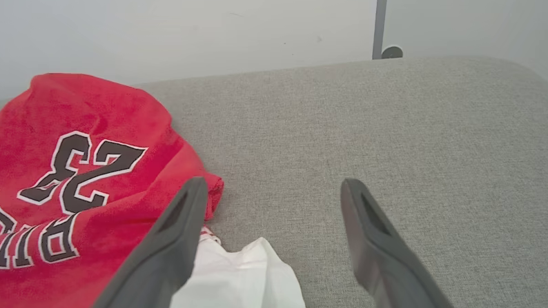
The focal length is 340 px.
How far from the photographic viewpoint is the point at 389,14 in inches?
26.06

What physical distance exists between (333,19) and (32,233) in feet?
1.779

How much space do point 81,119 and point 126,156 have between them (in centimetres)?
6.8

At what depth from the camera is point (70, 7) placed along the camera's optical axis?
55.5 centimetres

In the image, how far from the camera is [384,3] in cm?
63.0

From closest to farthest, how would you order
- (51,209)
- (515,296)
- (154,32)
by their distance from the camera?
1. (515,296)
2. (51,209)
3. (154,32)

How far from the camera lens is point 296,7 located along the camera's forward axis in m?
0.582

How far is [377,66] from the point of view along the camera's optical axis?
1.450 feet

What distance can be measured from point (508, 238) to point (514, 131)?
0.438ft

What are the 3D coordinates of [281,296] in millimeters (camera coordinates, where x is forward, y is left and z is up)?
(215, -5, -87)

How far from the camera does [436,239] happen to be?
0.836 feet

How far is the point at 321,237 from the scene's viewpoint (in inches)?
10.30

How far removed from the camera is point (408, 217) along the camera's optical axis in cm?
26.9

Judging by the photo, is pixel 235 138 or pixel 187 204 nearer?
pixel 187 204

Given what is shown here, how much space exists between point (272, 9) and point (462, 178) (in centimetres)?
42.8

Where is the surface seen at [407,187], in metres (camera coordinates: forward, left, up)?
(0.290, -0.111, -0.027)

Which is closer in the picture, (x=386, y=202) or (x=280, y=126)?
(x=386, y=202)

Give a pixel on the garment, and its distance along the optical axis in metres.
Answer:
(35, 211), 0.279 metres
